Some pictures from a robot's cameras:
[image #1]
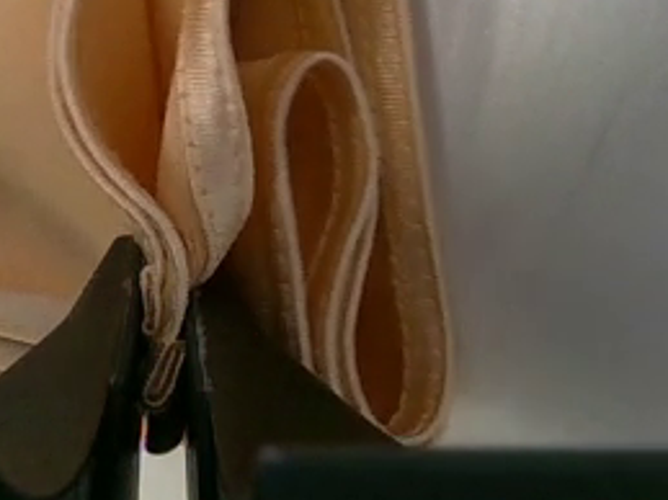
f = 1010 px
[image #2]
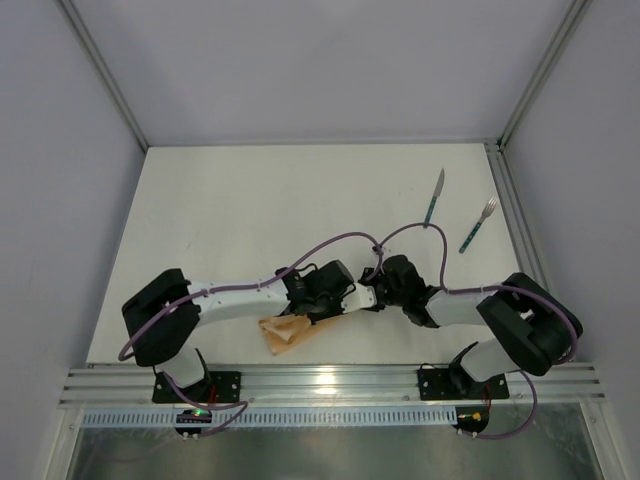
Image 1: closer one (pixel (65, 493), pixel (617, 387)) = pixel (65, 493)
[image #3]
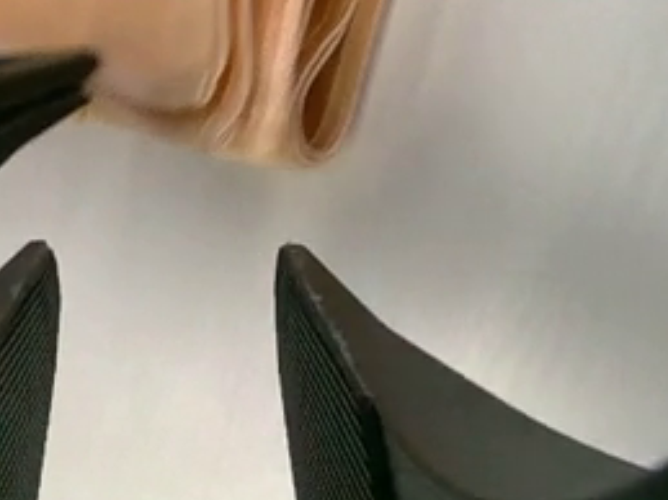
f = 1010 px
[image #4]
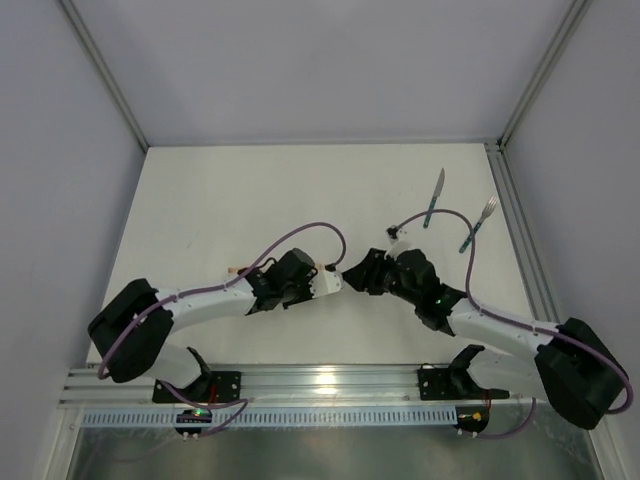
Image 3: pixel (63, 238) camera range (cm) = 31.0
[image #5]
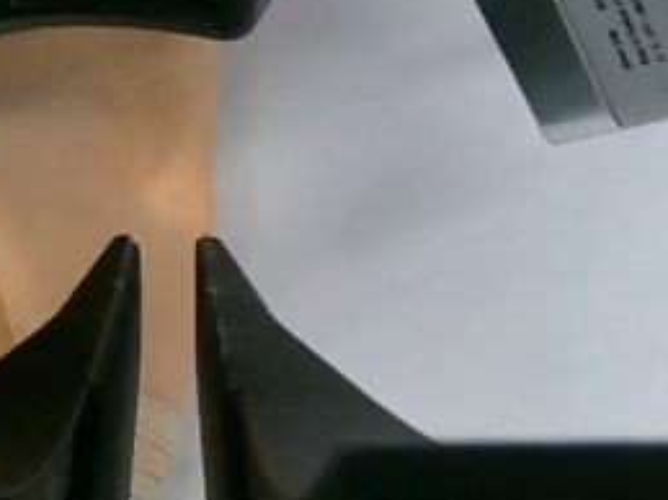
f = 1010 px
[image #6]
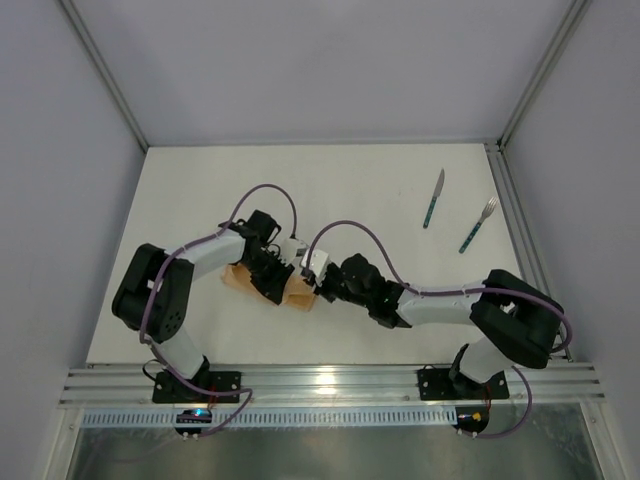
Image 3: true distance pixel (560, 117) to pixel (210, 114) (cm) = 7.9
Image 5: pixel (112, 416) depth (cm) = 9.5
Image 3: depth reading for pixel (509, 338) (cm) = 22.4
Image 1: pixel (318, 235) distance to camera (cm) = 13.1
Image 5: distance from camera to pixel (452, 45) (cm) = 27.7
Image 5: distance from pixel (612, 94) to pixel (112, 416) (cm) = 7.9
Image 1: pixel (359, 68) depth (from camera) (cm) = 12.9
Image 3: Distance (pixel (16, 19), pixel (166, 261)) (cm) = 8.7
